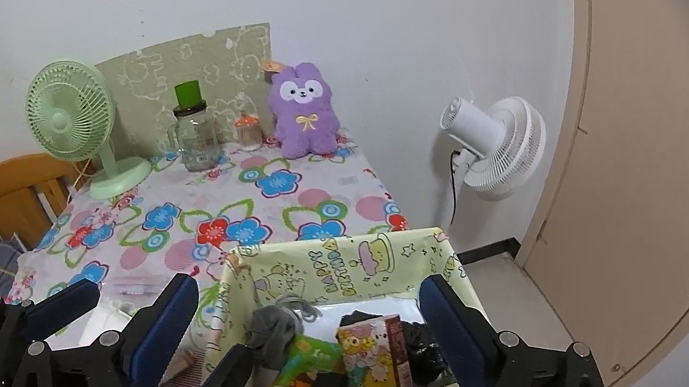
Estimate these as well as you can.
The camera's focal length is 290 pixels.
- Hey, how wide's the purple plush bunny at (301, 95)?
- I'd say 11.7 cm.
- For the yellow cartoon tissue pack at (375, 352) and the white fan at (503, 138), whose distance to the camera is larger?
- the white fan
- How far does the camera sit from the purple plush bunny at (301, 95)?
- 57.9 cm from the camera.
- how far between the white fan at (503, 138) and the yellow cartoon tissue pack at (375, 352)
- They're about 62.4 cm apart.
